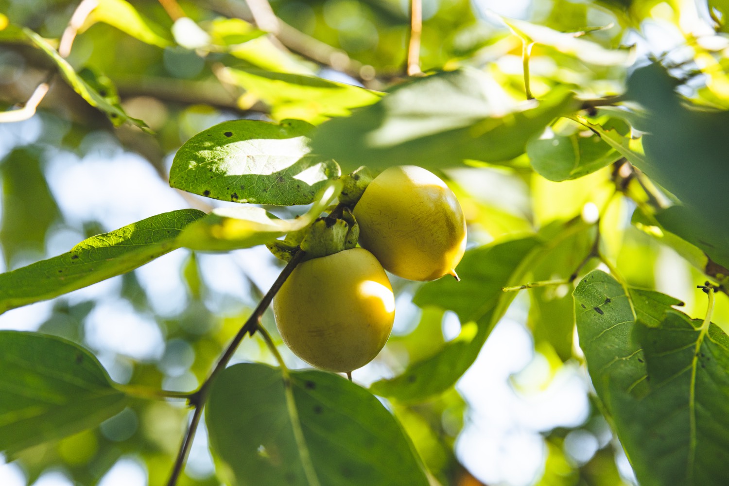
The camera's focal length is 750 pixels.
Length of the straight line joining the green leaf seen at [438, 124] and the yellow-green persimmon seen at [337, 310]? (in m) 0.089
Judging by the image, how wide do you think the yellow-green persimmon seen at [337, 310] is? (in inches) 1.7
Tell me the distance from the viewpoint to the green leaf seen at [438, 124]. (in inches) 8.2
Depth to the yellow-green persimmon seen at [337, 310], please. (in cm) 26.9
